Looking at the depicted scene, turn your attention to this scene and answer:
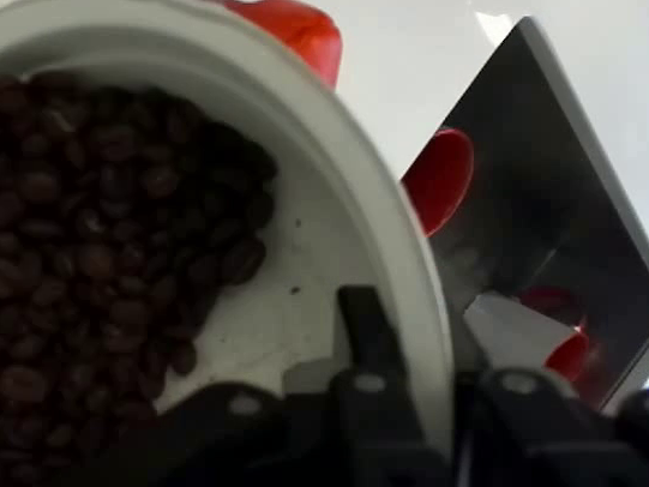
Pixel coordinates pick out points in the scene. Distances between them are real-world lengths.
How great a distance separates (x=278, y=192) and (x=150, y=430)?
79mm

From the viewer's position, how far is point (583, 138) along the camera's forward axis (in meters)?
0.58

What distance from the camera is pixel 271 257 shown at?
0.615ft

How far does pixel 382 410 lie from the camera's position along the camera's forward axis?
0.12 meters

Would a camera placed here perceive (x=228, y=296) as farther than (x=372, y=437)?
Yes

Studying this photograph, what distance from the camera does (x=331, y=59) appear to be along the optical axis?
0.34m

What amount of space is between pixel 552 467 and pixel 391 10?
0.34 meters

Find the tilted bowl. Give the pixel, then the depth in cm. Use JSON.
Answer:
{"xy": [328, 234], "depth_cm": 17.7}

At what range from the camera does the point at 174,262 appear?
18.7cm

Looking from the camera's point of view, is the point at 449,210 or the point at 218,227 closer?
the point at 218,227

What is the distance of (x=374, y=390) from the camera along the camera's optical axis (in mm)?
127

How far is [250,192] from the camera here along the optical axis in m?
0.18

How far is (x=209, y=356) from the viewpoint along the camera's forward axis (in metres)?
0.20

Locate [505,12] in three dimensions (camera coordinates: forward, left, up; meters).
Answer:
(0.477, -0.094, 0.121)

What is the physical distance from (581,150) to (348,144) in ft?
1.57

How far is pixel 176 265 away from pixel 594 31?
42.0 cm

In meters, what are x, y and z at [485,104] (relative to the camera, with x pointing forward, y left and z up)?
(0.555, -0.097, 0.085)
